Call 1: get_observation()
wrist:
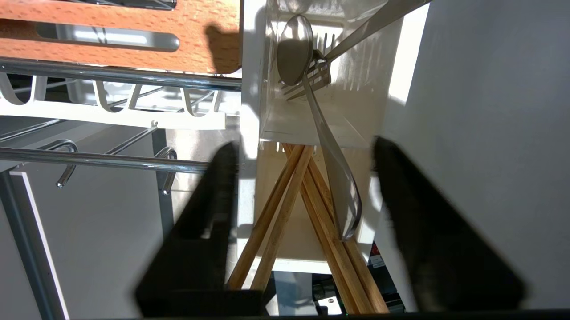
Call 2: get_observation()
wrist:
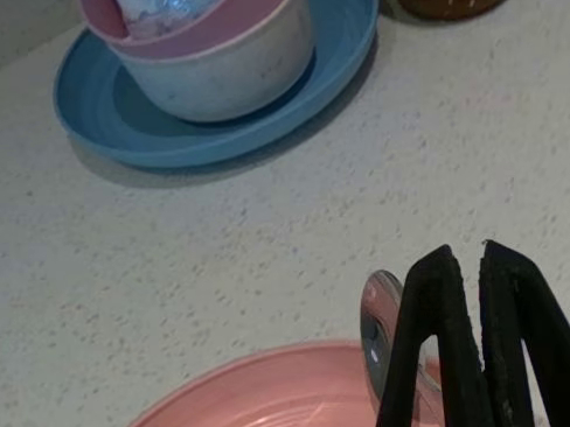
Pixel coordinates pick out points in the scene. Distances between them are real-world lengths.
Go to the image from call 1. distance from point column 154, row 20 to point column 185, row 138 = 62.5 cm
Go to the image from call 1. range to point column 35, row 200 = 35.6 cm
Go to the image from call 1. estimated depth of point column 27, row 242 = 34.5 cm
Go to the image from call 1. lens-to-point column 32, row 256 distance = 35.2 cm
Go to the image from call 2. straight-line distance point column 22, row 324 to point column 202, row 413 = 15.8 cm
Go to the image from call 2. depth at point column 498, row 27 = 47.6 cm
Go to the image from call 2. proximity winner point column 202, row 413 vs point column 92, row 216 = Point column 202, row 413
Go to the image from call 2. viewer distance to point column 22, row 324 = 43.3 cm
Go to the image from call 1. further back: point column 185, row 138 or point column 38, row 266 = Point column 185, row 138
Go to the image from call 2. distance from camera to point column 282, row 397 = 31.4 cm
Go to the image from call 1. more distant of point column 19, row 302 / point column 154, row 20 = Point column 19, row 302
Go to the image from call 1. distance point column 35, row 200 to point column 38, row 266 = 8.3 cm
